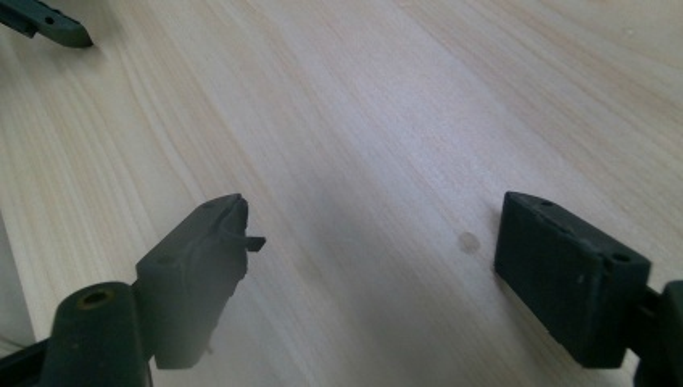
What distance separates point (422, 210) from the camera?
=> about 11.2 centimeters
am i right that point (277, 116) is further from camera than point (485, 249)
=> yes
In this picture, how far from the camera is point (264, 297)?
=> about 11.8 centimeters
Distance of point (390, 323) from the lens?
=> about 10.6 centimeters
